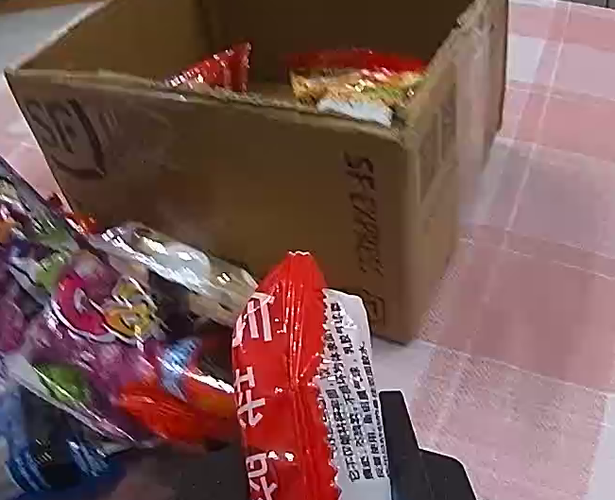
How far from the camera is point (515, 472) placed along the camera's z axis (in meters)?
0.183

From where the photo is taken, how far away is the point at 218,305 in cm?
17.8

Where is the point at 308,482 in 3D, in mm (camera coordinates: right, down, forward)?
(0, 32, 77)

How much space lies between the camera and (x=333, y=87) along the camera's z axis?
22.9 centimetres

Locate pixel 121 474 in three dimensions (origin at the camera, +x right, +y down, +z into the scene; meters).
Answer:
(-0.068, 0.081, 0.192)

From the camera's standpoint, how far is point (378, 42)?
0.310 meters

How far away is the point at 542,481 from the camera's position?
7.03 inches

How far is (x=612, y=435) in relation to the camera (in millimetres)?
185

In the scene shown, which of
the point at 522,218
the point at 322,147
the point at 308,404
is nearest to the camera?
the point at 308,404

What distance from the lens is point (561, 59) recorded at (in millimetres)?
385

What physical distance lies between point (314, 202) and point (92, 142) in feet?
0.372

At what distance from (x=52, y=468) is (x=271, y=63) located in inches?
10.86

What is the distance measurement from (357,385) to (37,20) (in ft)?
8.632

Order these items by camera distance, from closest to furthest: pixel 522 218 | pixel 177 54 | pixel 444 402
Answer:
pixel 444 402, pixel 522 218, pixel 177 54

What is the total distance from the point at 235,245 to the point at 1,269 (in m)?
0.094

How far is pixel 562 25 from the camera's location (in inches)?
16.79

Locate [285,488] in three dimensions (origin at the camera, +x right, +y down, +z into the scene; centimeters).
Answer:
(-0.3, 3.4, 7.8)

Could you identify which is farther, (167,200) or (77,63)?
(77,63)

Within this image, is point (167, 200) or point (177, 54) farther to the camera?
point (177, 54)

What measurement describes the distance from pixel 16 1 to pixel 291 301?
2.817 m

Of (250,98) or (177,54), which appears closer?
(250,98)

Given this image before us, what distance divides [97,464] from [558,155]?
0.913 ft

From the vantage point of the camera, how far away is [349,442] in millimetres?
84
